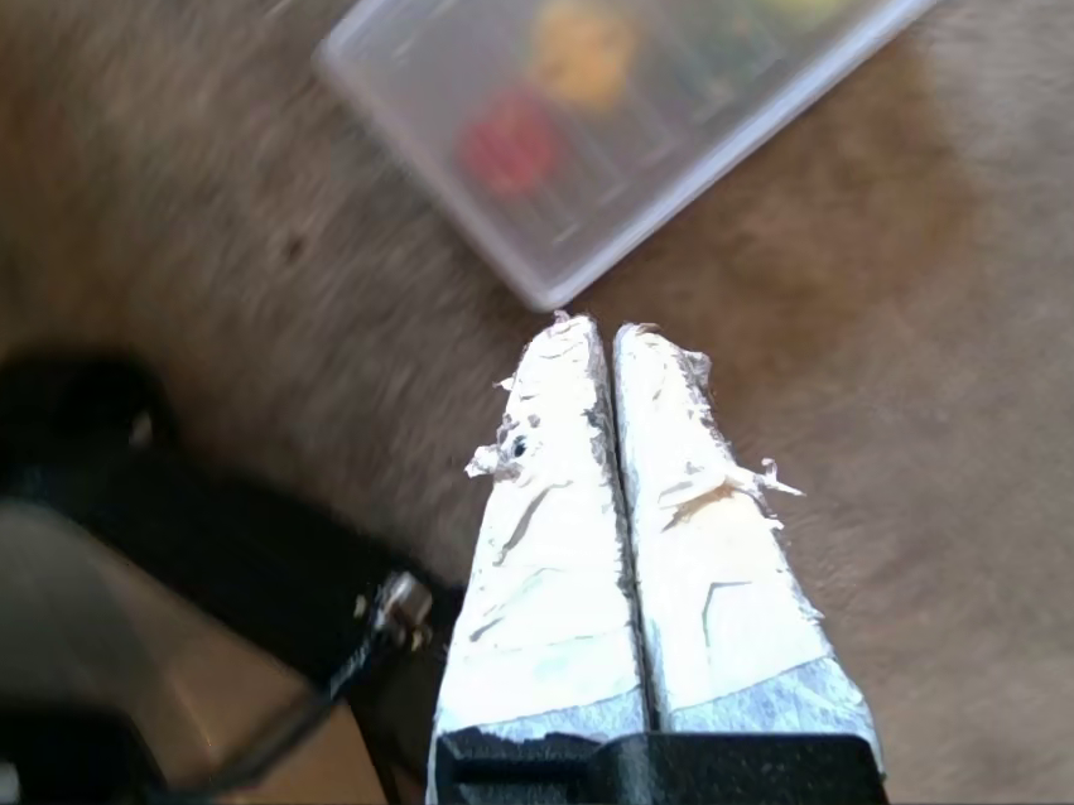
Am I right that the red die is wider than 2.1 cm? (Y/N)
Y.

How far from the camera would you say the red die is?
44.8 cm.

